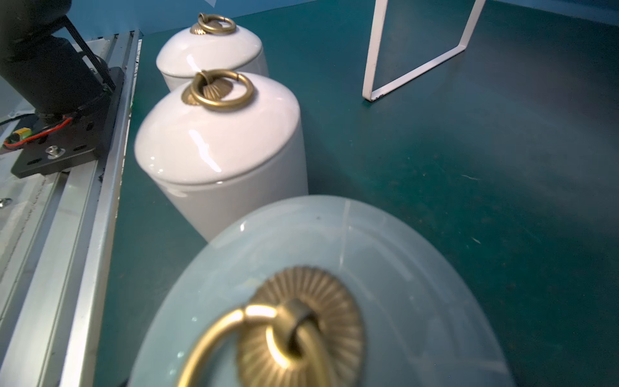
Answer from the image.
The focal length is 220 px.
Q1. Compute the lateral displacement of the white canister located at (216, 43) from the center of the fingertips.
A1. 6.5 cm left.

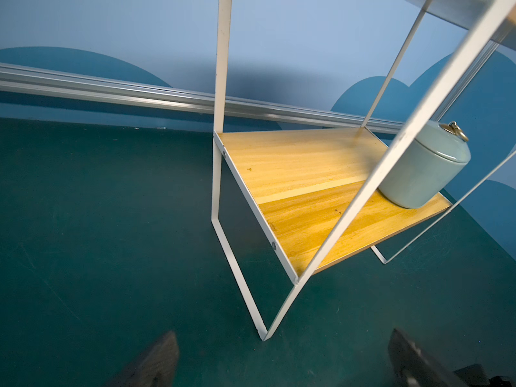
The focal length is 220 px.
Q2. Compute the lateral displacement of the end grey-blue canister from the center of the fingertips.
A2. 15.6 cm right.

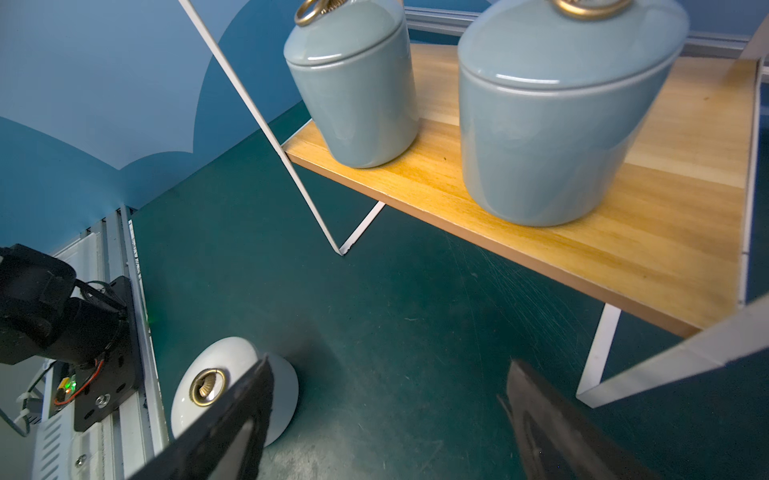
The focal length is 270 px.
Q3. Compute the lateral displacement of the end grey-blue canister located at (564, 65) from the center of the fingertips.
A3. 5.9 cm right.

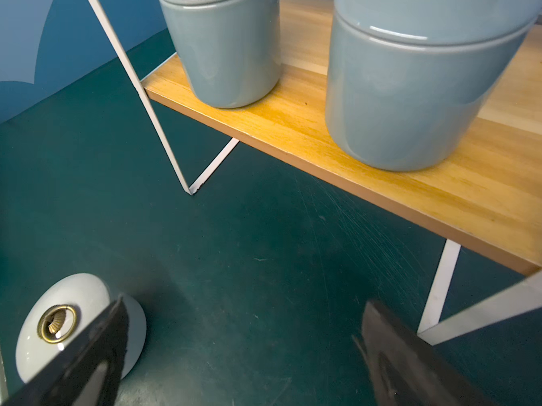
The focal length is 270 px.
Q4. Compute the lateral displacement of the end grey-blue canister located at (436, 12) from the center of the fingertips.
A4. 7.2 cm right.

